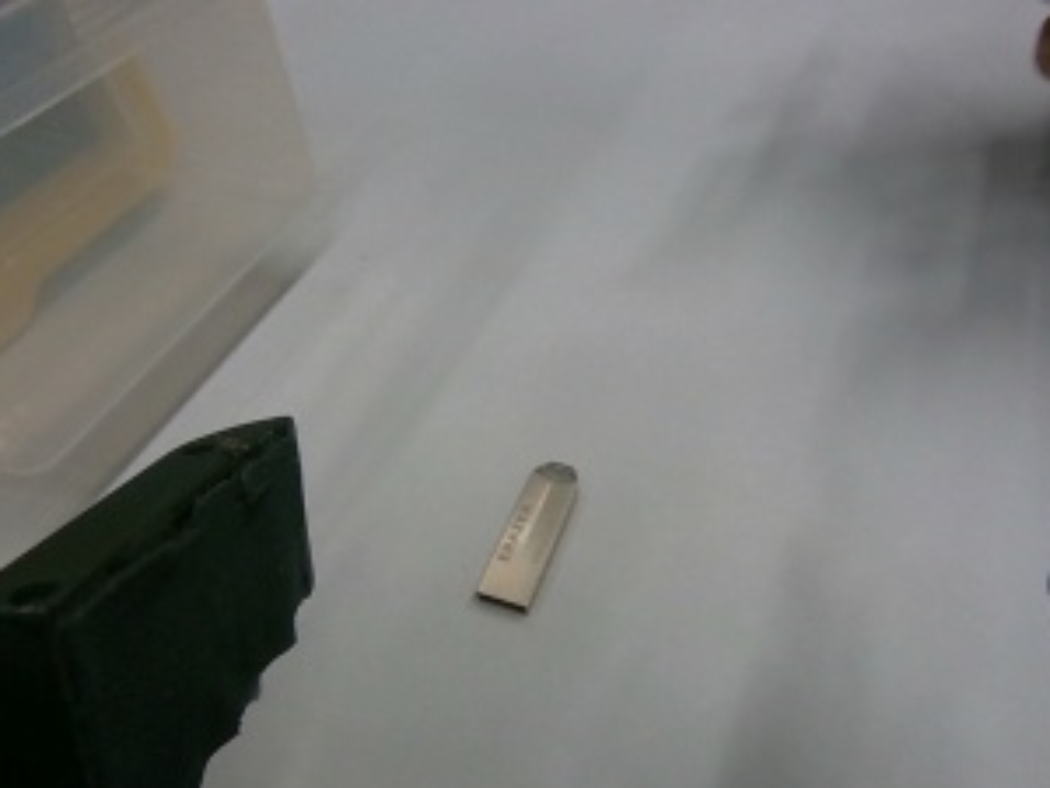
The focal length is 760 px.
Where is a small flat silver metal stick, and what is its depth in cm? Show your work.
Position in the image: (526, 534)
Edges: (509, 523), (559, 548)
Apparent size = √((559 − 509)² + (548 − 523)²) = 56 px
True size ≈ 1.3 cm
Distance = focal length × true size / apparent size = 760 × 1.3 / 56 = 17.6 cm
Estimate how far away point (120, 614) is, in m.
0.061
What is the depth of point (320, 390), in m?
0.205
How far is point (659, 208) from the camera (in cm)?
25.7
